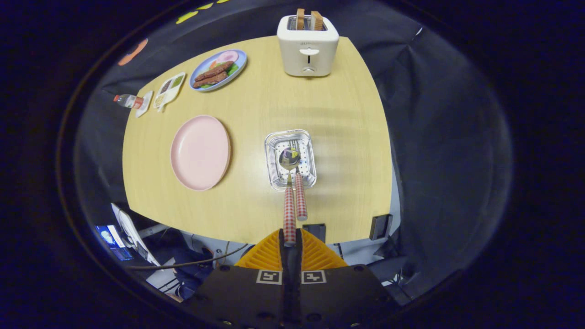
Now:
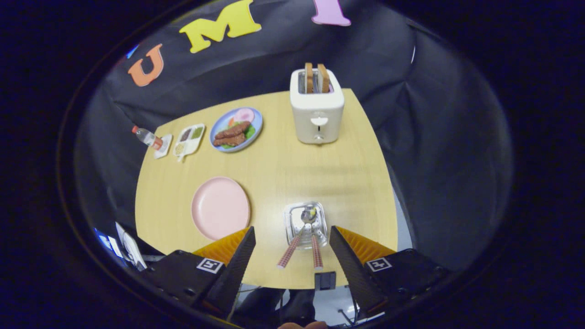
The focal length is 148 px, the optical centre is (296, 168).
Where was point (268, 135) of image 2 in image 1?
[252, 71]
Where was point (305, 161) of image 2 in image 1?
[291, 92]
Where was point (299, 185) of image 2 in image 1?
[284, 117]
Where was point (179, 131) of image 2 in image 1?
[159, 85]
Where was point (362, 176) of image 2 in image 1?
[355, 112]
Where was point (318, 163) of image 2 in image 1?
[306, 95]
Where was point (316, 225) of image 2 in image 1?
[302, 163]
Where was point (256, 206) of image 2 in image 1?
[237, 142]
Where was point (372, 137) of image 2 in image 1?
[368, 77]
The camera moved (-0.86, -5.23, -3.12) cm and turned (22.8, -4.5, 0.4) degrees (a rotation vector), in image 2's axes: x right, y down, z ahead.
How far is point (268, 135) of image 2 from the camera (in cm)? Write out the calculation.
Same point in image 1: (252, 71)
Lens distortion: too large to triangulate
Estimated depth ≈ 47.3 cm
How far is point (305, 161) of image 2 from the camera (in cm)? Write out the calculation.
Same point in image 1: (291, 92)
Lens distortion: too large to triangulate
Estimated depth ≈ 42.2 cm
